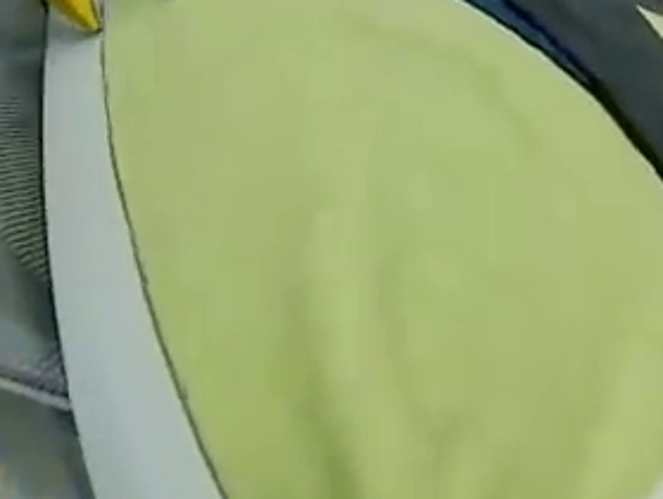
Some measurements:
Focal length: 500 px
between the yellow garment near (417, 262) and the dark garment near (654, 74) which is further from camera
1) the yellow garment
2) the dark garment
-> 2)
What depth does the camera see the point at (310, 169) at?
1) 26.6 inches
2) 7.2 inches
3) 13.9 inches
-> 2)
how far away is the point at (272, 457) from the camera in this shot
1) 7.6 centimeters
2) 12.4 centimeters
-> 2)
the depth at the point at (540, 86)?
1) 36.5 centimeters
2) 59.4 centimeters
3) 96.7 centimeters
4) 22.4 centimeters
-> 4)
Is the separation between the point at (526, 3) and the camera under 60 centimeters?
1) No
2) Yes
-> 2)
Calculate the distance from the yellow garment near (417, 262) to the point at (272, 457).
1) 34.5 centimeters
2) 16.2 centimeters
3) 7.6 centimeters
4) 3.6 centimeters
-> 3)
